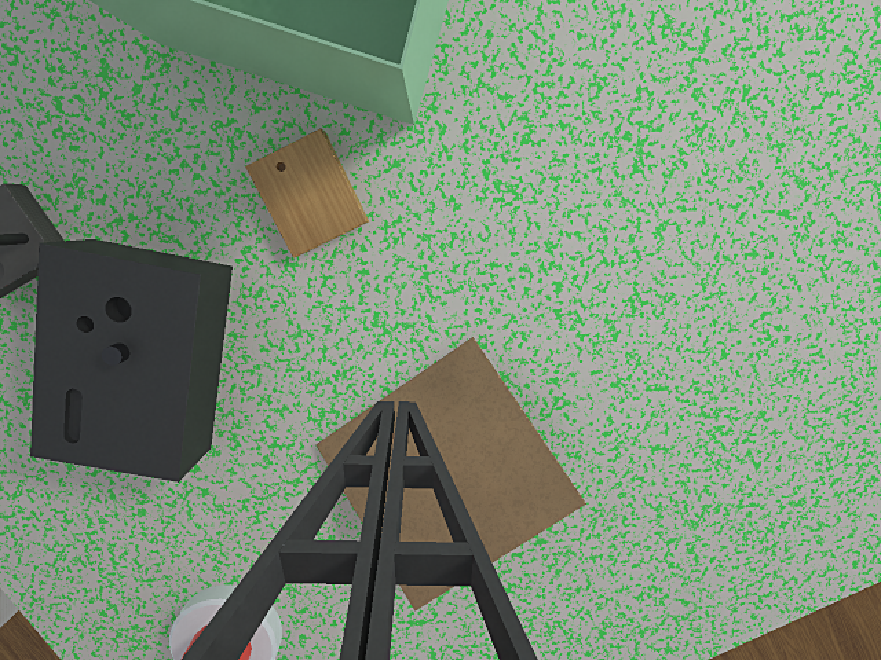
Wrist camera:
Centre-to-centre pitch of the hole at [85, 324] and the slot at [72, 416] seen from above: 7 cm
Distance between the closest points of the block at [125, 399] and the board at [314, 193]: 5 cm
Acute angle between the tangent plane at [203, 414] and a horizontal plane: 90°
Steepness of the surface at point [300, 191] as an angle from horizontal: 0°
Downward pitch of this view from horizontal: 78°
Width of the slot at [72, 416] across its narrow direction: 1 cm
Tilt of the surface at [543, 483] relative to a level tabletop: 20°
